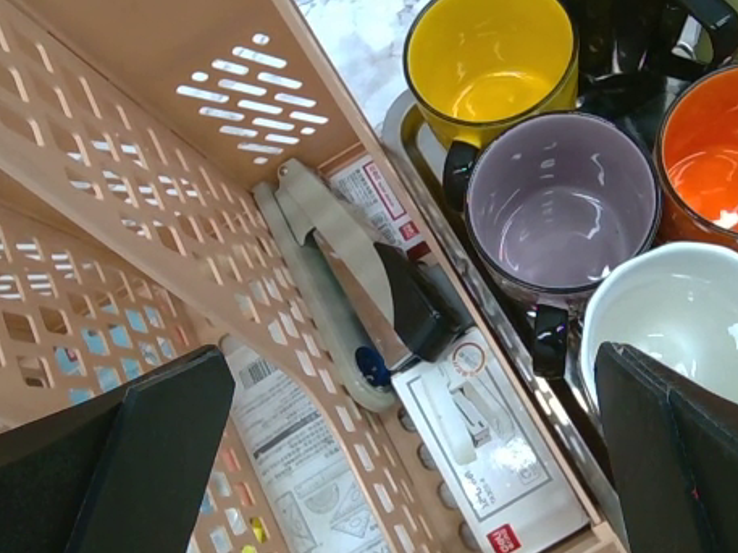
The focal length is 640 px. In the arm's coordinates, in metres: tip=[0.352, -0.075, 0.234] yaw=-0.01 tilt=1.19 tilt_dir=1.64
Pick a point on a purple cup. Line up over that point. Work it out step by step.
Purple cup: pixel (562, 198)
Spot straight below the gripper: (492, 422)
Offset right in the image ≈ 0.042 m
Offset up in the image ≈ 0.126 m
Image right, in the arm's axes = (cos(yaw), sin(yaw)) = (cos(-0.01), sin(-0.01)) = (1.000, -0.010)
Image up, in the arm's axes = (-sin(yaw), cos(yaw)) = (0.010, 1.000)
Move = offset right × image right + offset up × image up = 0.042 × (1.000, -0.010) + 0.126 × (0.010, 1.000) = (0.043, 0.126) m
New position = tip + move = (0.352, -0.075) + (0.043, 0.126) = (0.395, 0.051) m
Distance to move = √(0.043² + 0.126²) = 0.133 m
Lined up to begin with (within 0.02 m)? 0.133 ≥ 0.02, so no
